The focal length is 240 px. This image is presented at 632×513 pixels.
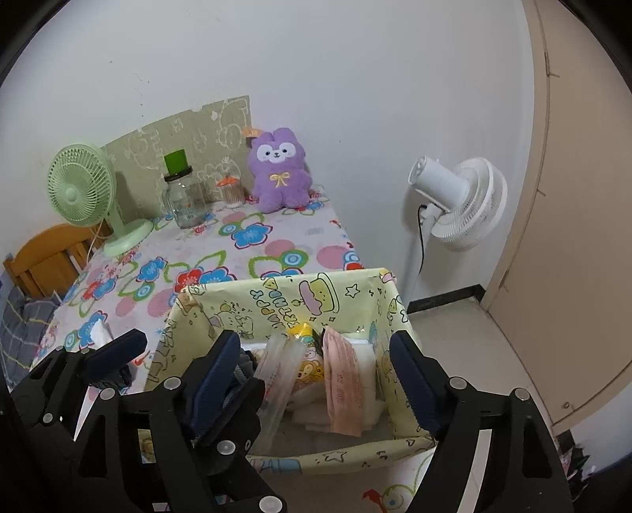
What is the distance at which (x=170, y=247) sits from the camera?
46.7 centimetres

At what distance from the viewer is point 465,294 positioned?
1.15m

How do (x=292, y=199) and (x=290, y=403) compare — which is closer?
(x=290, y=403)

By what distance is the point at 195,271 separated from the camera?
1.279ft

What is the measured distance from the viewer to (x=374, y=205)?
0.74 m

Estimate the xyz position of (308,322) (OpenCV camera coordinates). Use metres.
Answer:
(-0.005, 0.051, 0.233)

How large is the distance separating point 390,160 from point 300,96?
32.0 cm

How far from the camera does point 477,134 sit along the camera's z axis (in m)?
0.60

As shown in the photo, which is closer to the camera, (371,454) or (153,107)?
(371,454)

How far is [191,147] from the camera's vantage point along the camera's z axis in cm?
53.2

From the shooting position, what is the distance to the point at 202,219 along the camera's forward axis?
0.54m

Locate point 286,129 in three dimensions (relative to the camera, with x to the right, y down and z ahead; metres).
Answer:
(-0.070, -0.357, 0.538)

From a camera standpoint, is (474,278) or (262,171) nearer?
(262,171)

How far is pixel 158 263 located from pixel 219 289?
1.053 feet

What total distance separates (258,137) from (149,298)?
1.455 ft

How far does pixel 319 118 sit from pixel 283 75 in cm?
15.5

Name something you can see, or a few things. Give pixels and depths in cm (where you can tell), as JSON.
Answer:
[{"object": "purple plush", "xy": [282, 173], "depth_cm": 50.6}, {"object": "yellow cartoon-print box", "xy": [284, 295], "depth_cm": 21.5}, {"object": "pink packet", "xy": [343, 386], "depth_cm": 16.4}, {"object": "clear striped packet", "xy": [278, 371]}]

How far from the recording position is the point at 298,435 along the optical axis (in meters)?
0.18
